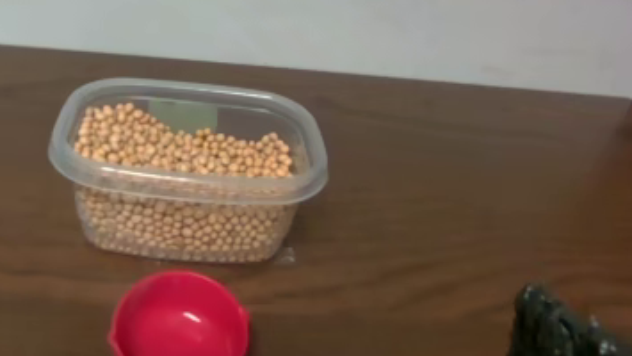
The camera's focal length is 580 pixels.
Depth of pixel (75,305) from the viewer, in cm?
30 centimeters
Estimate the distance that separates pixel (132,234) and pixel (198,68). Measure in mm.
306 millimeters
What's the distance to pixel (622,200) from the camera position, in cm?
52 centimeters
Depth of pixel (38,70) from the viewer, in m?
0.52 meters
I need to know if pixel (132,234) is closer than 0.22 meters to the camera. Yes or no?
No
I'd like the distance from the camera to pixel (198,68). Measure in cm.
59 centimeters
